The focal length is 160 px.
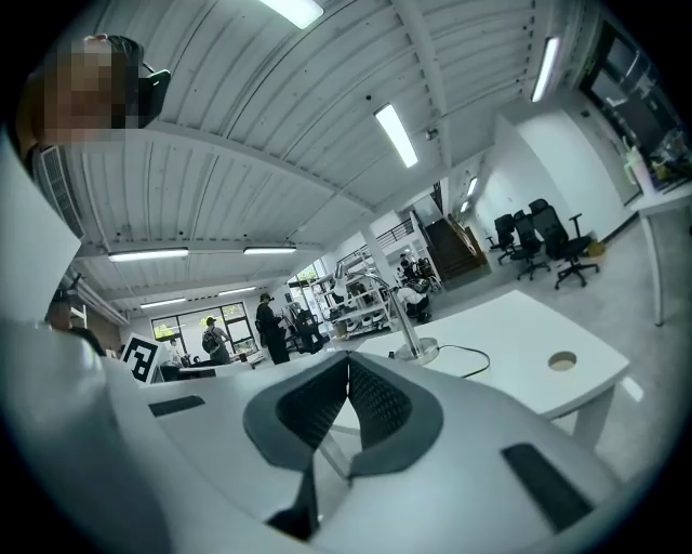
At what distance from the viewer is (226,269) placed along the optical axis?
146.32 inches

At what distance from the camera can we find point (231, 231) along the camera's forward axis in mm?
2594

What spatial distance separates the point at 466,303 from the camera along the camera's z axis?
2563 millimetres

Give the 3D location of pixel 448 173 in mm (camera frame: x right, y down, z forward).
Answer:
(2152, -2118, 2838)

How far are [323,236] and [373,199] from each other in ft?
5.307

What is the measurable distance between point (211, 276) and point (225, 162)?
3.437 meters

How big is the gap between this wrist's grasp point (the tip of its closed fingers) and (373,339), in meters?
0.855

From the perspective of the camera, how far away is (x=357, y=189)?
2.967 meters

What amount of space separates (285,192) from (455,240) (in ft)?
15.571

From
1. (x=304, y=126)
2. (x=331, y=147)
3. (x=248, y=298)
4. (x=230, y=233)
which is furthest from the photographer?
(x=248, y=298)

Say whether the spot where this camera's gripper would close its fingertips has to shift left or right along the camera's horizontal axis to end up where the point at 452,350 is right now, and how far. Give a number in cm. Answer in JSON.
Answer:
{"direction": "right", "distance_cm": 32.5}

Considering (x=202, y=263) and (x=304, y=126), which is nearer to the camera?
(x=304, y=126)

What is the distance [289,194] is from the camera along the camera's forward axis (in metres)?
2.400

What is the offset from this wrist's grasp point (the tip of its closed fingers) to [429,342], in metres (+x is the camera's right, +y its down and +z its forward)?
(0.278, 0.173, 0.372)

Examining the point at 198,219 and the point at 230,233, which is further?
the point at 230,233

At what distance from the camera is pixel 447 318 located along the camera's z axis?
66.9cm

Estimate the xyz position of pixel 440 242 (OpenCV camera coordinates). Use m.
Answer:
(2.879, -0.934, 4.590)

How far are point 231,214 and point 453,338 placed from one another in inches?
120.93

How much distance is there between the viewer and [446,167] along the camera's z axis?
2.766 meters

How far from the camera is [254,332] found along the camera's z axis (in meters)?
4.731

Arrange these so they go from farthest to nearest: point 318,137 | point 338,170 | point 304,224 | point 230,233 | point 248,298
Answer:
point 248,298
point 304,224
point 230,233
point 338,170
point 318,137

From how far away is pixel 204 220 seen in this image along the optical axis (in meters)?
2.036

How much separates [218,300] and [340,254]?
428.6 cm

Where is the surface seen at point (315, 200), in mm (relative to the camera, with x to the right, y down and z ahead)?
(-577, -1324, 2813)

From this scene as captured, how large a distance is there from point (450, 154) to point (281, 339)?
4.467m

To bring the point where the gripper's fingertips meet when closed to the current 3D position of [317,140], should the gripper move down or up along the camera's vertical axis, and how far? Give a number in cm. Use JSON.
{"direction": "up", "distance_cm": 167.9}

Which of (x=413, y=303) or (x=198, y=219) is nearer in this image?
(x=198, y=219)
